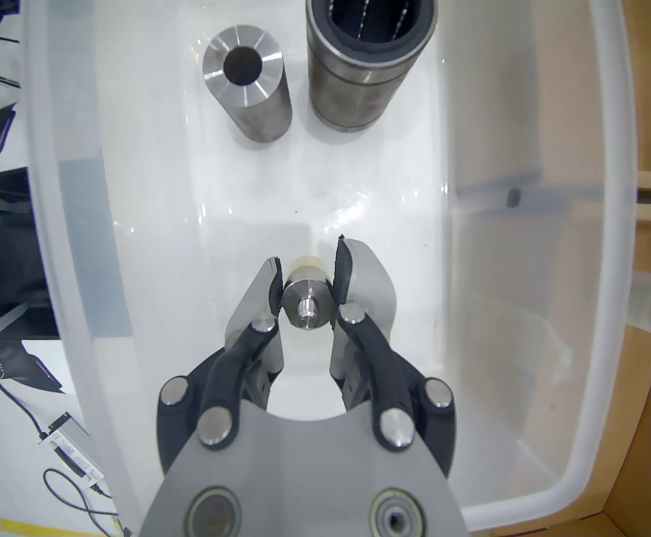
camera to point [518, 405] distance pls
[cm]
Approximately 11.5 centimetres

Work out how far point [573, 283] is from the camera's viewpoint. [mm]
Approximately 85 millimetres

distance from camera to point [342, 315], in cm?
Approximately 8.9 centimetres

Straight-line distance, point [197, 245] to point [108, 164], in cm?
Approximately 8.2 centimetres

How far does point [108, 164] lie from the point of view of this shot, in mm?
Approximately 163 millimetres

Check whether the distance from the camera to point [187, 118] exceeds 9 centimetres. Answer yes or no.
Yes

